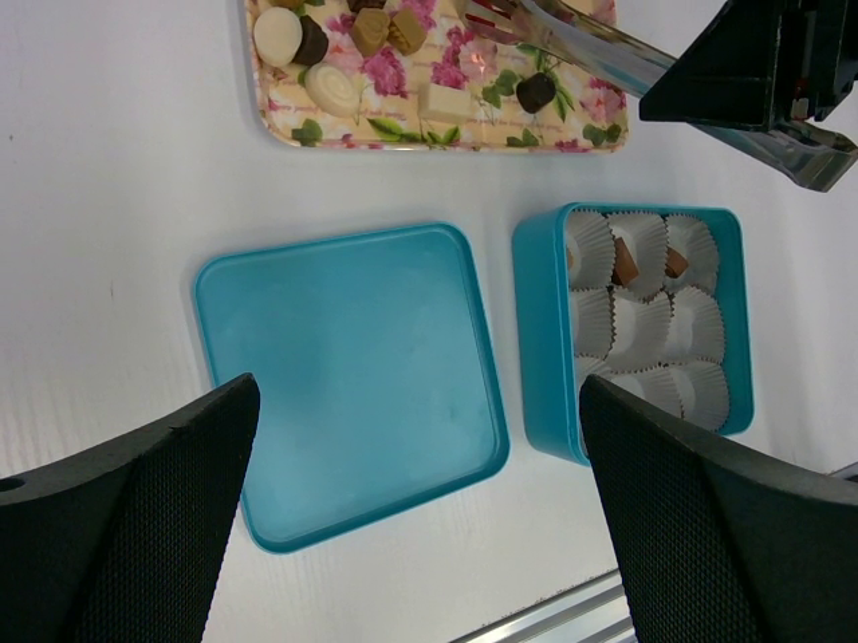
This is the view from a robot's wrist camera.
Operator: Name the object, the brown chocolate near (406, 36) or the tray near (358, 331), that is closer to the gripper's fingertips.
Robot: The tray.
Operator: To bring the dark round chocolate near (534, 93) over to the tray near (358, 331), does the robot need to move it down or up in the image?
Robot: Down.
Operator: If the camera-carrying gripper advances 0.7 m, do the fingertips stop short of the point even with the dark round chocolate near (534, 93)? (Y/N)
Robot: N.
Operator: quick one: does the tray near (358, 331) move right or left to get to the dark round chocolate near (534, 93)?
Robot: Right.
